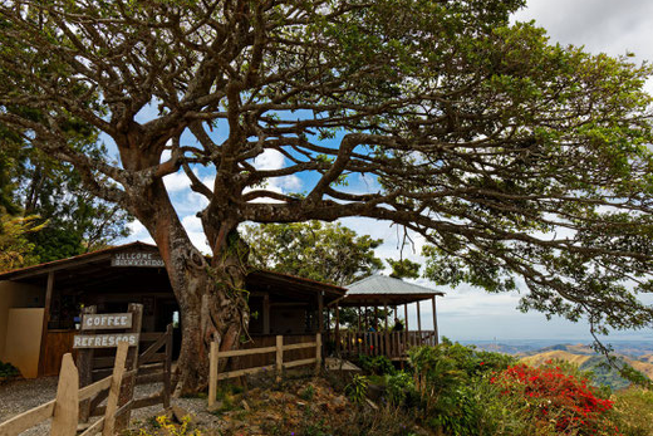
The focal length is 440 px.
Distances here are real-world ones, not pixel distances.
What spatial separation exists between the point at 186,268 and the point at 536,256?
8669 millimetres

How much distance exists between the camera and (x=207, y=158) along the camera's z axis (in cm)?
1245

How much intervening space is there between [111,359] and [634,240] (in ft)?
33.5

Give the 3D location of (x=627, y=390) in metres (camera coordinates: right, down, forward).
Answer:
(8.90, 5.09, 13.07)

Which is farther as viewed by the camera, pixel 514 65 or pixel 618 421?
pixel 618 421

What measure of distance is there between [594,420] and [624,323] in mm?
3466

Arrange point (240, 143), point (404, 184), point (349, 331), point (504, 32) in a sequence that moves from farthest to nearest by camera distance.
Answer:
point (349, 331) > point (404, 184) > point (240, 143) > point (504, 32)

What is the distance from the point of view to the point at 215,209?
11497mm

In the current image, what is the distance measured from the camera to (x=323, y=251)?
30.6m

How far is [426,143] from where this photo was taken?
9.60 m

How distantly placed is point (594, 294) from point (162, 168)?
10396mm

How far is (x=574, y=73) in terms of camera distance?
7.99 metres

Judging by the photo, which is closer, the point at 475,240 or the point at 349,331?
the point at 475,240

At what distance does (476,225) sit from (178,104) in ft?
26.1

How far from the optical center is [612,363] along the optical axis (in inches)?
348

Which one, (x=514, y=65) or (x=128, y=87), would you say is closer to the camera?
(x=514, y=65)

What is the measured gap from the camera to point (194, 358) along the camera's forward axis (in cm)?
1039

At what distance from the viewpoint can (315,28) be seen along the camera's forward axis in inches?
320

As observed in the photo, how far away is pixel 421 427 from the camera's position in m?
9.82

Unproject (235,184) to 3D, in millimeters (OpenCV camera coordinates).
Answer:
(-2300, -858, 11051)

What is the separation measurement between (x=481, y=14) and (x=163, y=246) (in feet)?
30.0

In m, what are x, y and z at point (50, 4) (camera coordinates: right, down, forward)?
(-5.68, -4.40, 8.97)

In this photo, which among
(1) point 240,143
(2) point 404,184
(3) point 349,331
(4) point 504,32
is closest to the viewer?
(4) point 504,32
